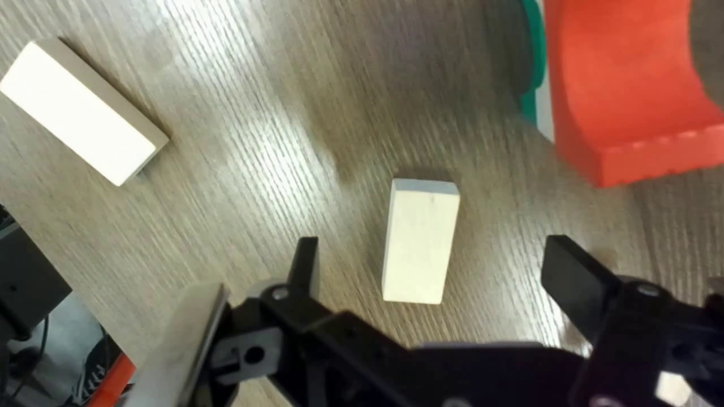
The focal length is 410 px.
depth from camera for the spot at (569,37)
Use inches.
4.0 in
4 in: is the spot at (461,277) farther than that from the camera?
yes
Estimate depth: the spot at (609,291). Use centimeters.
11.6 cm
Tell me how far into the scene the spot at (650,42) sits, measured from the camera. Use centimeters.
10.0 cm
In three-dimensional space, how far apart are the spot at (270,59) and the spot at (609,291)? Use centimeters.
14.8 cm
